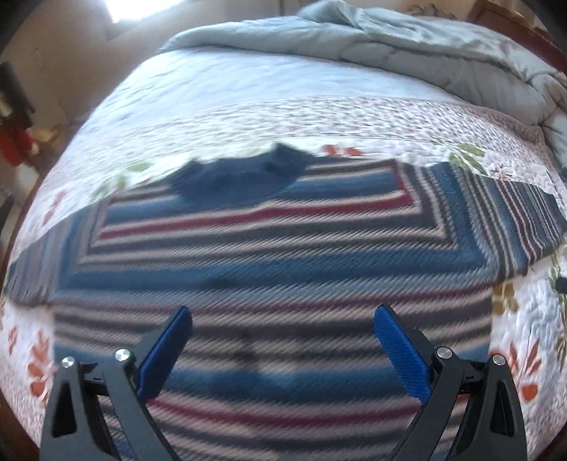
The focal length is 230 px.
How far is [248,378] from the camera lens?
15.6cm

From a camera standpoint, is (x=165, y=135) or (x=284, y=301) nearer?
(x=284, y=301)

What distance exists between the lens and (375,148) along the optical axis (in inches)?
11.60

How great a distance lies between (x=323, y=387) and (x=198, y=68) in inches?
35.87

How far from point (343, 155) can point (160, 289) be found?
27.8 centimetres

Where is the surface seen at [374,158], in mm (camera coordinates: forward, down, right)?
(284, -101, 125)

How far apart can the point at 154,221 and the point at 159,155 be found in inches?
6.34

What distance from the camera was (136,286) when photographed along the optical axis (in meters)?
0.21

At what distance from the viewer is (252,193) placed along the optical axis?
25.5 cm

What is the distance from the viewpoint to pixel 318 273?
20.0 cm

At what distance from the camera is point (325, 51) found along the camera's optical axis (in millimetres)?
529

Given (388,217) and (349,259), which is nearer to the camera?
(349,259)

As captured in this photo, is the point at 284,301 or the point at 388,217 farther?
the point at 388,217

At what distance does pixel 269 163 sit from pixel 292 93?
9.83 inches

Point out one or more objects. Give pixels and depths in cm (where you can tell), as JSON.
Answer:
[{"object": "striped polo shirt", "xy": [276, 256], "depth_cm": 21.4}, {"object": "bunched grey comforter", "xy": [411, 42]}, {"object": "bright window", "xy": [143, 2]}]

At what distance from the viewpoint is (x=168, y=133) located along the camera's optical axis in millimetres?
388

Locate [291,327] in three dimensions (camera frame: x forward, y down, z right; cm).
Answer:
(17.7, 8.0, 0.7)

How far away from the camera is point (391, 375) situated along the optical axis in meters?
0.14
